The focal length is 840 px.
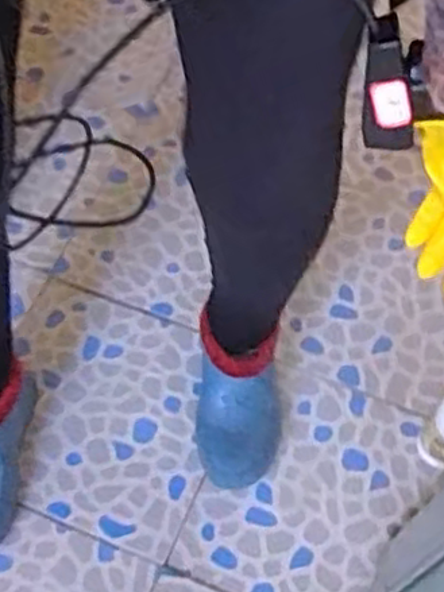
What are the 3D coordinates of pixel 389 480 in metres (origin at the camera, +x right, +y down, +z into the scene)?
(0.192, 0.213, 0.967)

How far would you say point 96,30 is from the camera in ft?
4.36

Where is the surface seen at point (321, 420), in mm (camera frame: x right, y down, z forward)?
(119, 149, 1007)

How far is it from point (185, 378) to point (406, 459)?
0.28m

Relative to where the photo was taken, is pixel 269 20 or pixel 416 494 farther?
pixel 416 494

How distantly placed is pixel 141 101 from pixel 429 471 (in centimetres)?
65.7

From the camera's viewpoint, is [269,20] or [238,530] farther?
[238,530]

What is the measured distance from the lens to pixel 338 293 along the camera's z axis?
1095mm

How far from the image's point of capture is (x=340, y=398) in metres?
1.02

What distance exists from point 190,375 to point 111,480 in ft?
0.54

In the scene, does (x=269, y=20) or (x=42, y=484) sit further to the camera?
(x=42, y=484)

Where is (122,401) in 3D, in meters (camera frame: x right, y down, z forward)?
(-0.121, 0.128, 1.003)

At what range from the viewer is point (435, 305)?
1.09 meters

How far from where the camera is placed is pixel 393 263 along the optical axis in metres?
1.12

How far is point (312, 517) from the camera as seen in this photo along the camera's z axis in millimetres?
943

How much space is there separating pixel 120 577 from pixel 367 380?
1.248 ft

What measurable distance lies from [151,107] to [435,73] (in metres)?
0.83

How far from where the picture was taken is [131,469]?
3.147 feet

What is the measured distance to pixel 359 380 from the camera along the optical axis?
3.386 feet

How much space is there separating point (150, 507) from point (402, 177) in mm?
562

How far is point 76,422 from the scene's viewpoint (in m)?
0.97
